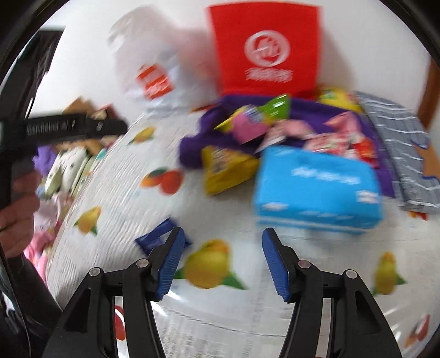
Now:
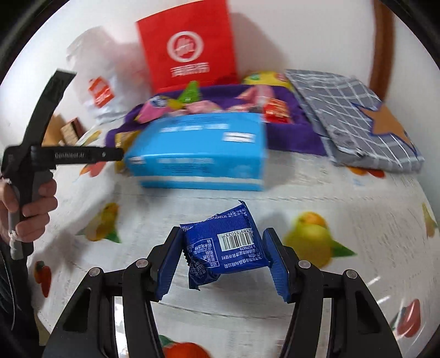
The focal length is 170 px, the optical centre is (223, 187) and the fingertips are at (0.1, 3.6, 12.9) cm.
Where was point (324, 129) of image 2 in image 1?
[397, 176]
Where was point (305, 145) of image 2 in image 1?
[385, 189]
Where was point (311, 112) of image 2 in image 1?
[389, 154]
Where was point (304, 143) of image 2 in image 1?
[385, 188]
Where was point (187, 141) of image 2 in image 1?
[326, 194]
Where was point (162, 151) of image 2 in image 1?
[303, 201]
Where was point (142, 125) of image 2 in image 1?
[242, 145]
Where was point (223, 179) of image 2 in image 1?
[343, 227]
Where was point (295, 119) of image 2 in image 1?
[380, 160]
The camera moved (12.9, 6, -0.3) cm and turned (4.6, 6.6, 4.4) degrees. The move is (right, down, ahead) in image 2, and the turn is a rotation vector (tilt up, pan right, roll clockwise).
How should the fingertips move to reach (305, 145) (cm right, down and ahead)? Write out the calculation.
Same point in image 1: (385, 189)
Lens distortion: too large to triangulate
Estimated depth ≈ 21.5 cm
Right of the camera ≈ 11.6 cm
Down from the camera ≈ -5.9 cm
Offset = (right, down, depth) − fingertips = (11.6, -5.9, 21.5) − (0.1, 3.6, 12.9) = (11.5, -9.5, 8.6) cm
Would closing now pinch that exact spot? no
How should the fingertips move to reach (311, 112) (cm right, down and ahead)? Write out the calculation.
Same point in image 1: (389, 154)
Lens distortion: too large to triangulate
Estimated depth ≈ 23.5 cm
Right of the camera ≈ 14.6 cm
Down from the camera ≈ -12.5 cm
Offset = (right, down, depth) − fingertips = (14.6, -12.5, 23.5) − (0.1, 3.6, 12.9) = (14.5, -16.1, 10.6) cm
Would closing now pinch that exact spot? no
